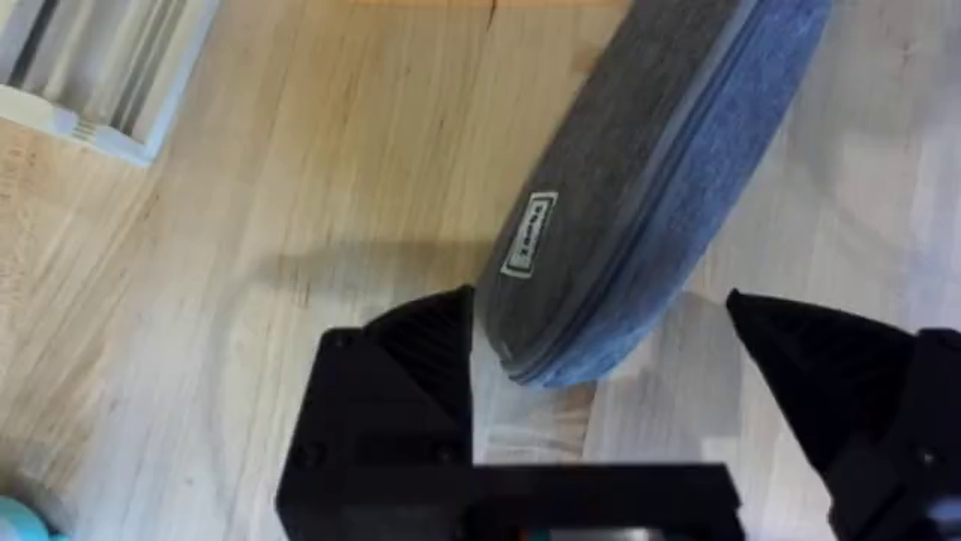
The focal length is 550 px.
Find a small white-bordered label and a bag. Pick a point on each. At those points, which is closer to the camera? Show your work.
Small white-bordered label: pixel (529, 238), depth ≈ 22.9 cm
Bag: pixel (659, 179), depth ≈ 19.8 cm
Depths: 19.8 < 22.9
Closer to the camera: bag
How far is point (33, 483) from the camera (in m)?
0.257
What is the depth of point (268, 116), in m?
0.272
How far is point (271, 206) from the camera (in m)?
0.269
